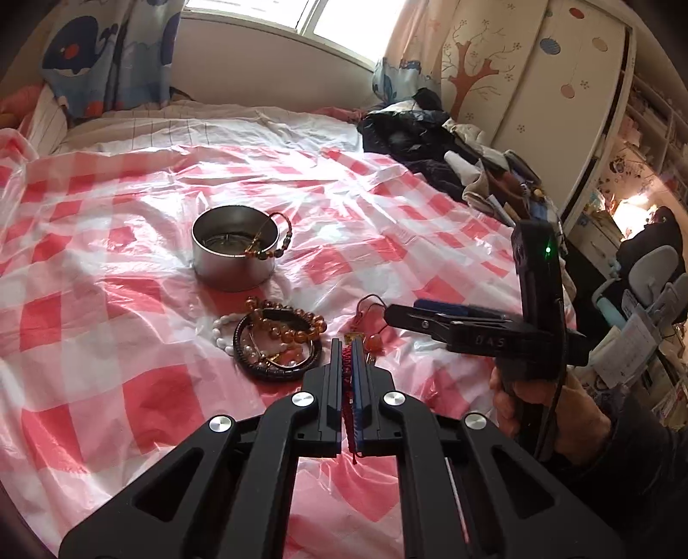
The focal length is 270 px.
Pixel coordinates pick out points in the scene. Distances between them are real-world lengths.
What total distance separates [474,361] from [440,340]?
0.118 m

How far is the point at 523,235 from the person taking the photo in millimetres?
161

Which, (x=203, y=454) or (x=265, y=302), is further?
(x=265, y=302)

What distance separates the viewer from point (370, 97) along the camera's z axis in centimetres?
124.9

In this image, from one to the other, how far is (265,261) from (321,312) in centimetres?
7.8

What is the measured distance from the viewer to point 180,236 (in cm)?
28.1

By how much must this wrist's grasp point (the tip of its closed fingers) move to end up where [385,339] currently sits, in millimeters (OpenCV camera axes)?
(46, 28, 145)

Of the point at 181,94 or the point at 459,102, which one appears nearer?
the point at 181,94

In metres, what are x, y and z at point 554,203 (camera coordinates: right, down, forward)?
(1.198, -0.437, 1.092)

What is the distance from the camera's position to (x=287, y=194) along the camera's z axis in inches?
17.58

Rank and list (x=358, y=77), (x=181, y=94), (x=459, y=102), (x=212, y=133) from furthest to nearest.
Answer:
(x=459, y=102)
(x=358, y=77)
(x=181, y=94)
(x=212, y=133)

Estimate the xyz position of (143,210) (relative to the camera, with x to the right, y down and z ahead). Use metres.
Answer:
(-0.269, -0.096, 0.276)

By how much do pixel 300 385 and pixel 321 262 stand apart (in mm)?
160

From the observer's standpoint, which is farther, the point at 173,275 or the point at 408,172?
the point at 408,172

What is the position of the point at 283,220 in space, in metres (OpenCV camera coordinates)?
(-0.087, -0.088, 0.379)

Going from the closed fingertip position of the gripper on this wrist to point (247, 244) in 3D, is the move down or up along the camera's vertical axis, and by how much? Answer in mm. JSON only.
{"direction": "up", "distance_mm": 80}

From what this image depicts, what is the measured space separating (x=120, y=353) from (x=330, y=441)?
0.180 meters

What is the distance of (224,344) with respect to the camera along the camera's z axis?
20.6cm

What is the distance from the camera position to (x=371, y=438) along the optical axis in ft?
0.217

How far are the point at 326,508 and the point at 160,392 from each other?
0.132 metres

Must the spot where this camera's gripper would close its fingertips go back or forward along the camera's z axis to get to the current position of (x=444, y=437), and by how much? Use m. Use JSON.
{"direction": "back", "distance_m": 0.066}

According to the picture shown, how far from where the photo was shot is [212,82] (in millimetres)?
735

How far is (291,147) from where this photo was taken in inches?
28.51

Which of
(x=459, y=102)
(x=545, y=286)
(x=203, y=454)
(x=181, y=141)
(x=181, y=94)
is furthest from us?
(x=459, y=102)

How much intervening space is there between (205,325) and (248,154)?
1.593 feet

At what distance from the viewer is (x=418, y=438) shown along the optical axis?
59 millimetres

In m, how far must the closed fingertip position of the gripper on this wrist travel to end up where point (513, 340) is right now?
0.115
